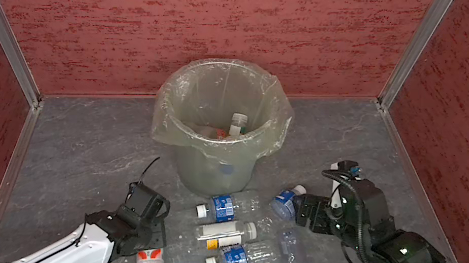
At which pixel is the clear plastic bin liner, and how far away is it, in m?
(226, 112), 1.010 m
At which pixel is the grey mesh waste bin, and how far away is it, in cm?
(219, 117), 102.1 cm
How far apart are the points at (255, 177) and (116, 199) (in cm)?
39.1
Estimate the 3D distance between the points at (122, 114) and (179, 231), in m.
0.46
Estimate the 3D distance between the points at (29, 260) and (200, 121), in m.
0.63
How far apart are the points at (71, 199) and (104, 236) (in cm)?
44.9
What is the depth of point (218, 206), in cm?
91.6
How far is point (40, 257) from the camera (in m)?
0.51
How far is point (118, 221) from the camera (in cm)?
64.1
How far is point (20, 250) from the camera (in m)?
0.92
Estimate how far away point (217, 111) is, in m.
1.02
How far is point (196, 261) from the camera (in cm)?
89.6
